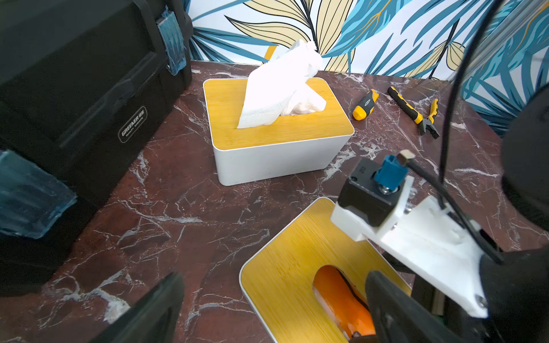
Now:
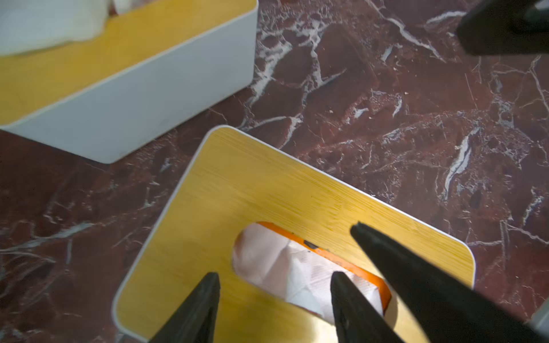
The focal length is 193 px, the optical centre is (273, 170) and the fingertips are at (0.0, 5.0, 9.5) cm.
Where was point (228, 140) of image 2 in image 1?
[327, 207]
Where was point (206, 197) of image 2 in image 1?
[307, 233]
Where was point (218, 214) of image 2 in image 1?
[310, 246]
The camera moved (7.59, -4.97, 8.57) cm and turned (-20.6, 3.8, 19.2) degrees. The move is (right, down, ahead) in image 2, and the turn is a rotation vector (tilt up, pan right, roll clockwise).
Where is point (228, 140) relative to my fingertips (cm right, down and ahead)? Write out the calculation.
Same point in image 1: (327, 207)
Lens distortion: small
Without the rotation = (327, 207) rotated by (20.6, -3.8, -19.2) degrees = (312, 120)
Shift in x = 312 - 228 = 84 px
Pixels from centre = 312 - 273 = 39 px
Depth = (focal length · move right - pixels from centre · move ahead) / shift = (193 · 7.59 - 39 · 8.57) / 84 = (1464.87 - 334.23) / 84 = 1130.64 / 84 = 13.5 cm
Right of the camera = (x - centre x) · depth / focal length = (228 - 273) · 13.5 / 193 = -3.1 cm
Down from the camera = (y - centre y) · depth / focal length = (140 - 170) · 13.5 / 193 = -2.1 cm
Offset = (right, down, depth) - fingertips = (-3.1, -2.1, 13.5) - (0.0, 5.0, 9.5) = (-3.1, -7.1, 4.0) cm
Between the fingers? no
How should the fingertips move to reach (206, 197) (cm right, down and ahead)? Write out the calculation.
Same point in image 1: (307, 233)
Lens distortion: small
Without the rotation = (307, 233) rotated by (20.6, -3.8, -19.2) degrees = (300, 151)
Shift in x = 300 - 206 = 94 px
Pixels from centre = 300 - 273 = 27 px
Depth = (focal length · move right - pixels from centre · move ahead) / shift = (193 · 7.59 - 27 · 8.57) / 94 = (1464.87 - 231.39) / 94 = 1233.48 / 94 = 13.1 cm
Right of the camera = (x - centre x) · depth / focal length = (206 - 273) · 13.1 / 193 = -4.5 cm
Down from the camera = (y - centre y) · depth / focal length = (197 - 170) · 13.1 / 193 = 1.8 cm
Offset = (right, down, depth) - fingertips = (-4.5, 1.8, 13.1) - (0.0, 5.0, 9.5) = (-4.5, -3.2, 3.6) cm
Between the fingers? no
